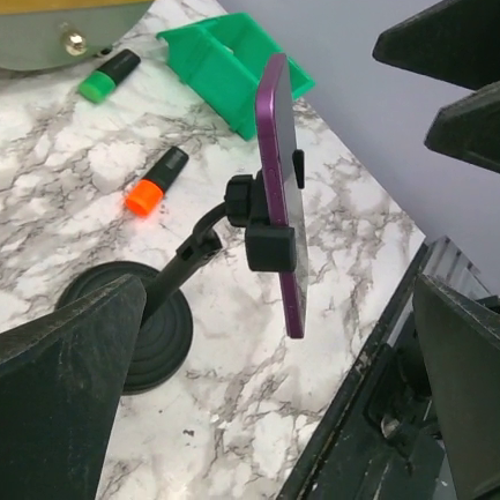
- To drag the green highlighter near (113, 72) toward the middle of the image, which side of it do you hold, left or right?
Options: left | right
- right
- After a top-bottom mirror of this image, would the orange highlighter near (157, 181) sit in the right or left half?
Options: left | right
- left
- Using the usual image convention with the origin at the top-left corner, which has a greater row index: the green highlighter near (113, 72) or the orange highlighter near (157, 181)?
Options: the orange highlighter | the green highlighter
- the orange highlighter
